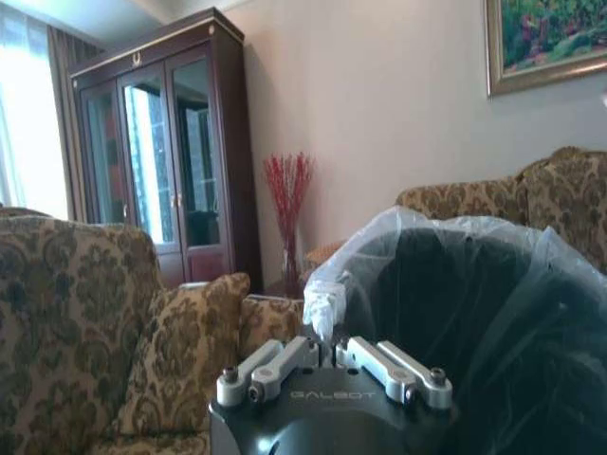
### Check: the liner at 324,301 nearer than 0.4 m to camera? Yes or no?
Yes

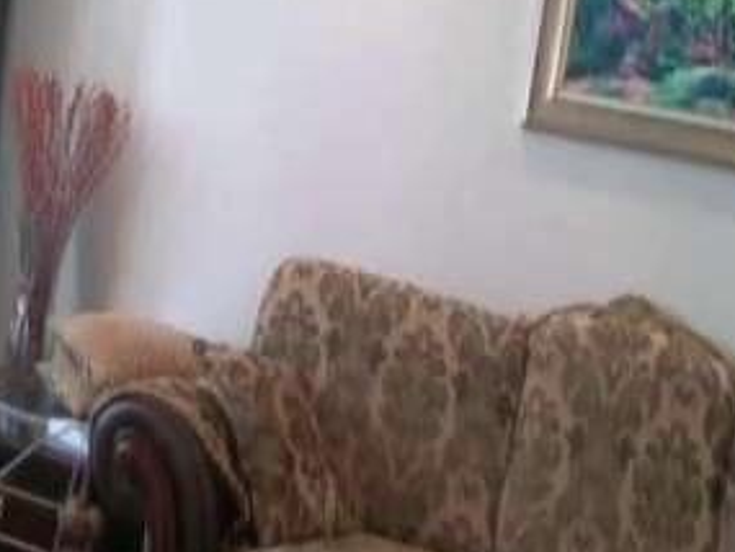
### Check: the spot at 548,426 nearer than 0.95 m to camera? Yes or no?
No

